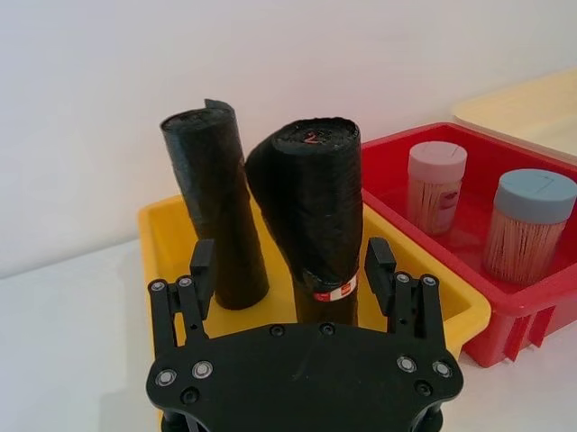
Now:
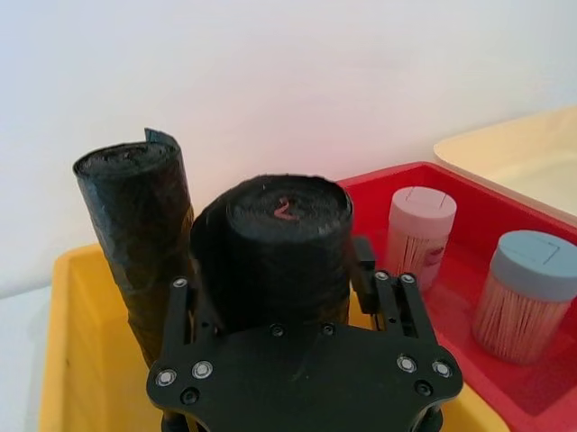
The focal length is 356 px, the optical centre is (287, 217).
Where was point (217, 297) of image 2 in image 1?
[269, 212]
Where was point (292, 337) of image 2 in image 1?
on the gripper
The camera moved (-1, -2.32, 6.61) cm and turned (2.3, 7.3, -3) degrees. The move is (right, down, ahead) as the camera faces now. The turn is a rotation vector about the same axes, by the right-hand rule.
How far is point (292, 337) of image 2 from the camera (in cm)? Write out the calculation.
In image 1: it moves with the camera, so can't triangulate
Estimated depth ≈ 12.4 cm
